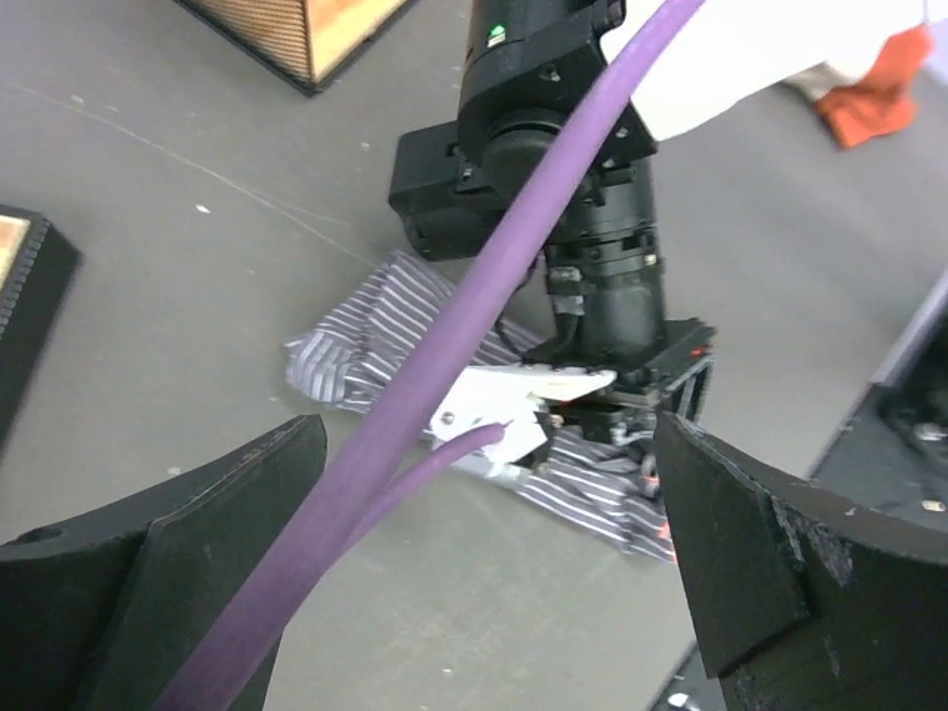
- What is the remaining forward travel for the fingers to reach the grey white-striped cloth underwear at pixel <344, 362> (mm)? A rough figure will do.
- 135 millimeters.
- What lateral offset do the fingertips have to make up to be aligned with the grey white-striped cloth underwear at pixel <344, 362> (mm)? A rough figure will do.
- Left 83 millimeters.
